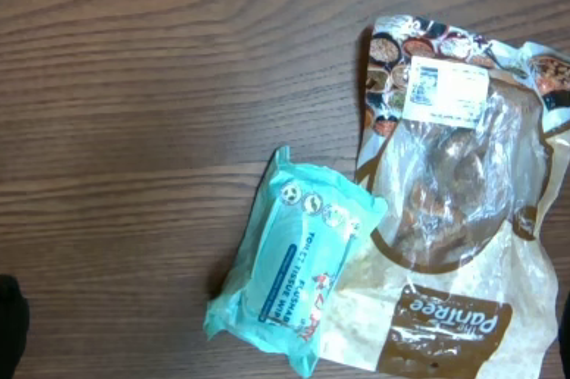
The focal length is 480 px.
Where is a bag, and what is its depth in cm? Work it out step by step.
Location: (315, 216)
Endpoints: (255, 345), (334, 171)
Apparent size = √((334 - 255)² + (345 - 171)²) = 191 px
True size ≈ 11.7 cm
Depth = focal length · true size / apparent size = 480 · 11.7 / 191 = 29.4 cm
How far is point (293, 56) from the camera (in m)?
0.324
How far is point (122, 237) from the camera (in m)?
0.314
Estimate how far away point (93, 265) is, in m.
0.313
